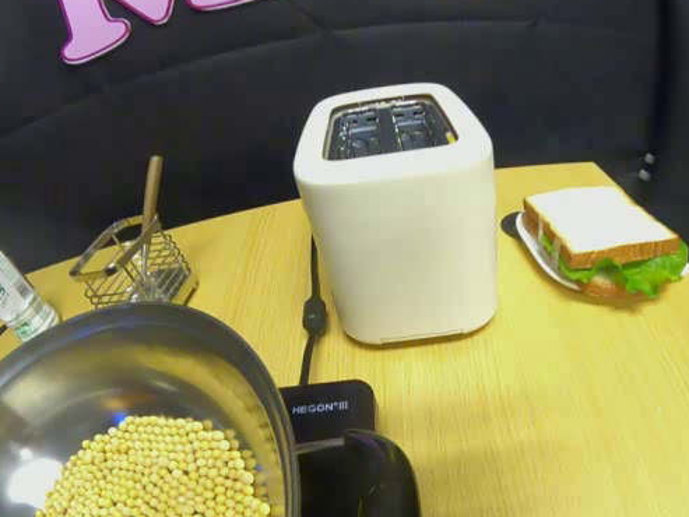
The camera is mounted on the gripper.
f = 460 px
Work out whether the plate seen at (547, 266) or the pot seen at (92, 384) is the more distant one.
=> plate
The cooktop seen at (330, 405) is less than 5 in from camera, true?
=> no
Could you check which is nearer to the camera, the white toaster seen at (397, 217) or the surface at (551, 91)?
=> white toaster seen at (397, 217)
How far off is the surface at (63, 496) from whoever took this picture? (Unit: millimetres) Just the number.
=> 210
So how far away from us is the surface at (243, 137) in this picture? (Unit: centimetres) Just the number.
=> 68
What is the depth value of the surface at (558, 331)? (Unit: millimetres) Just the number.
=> 310
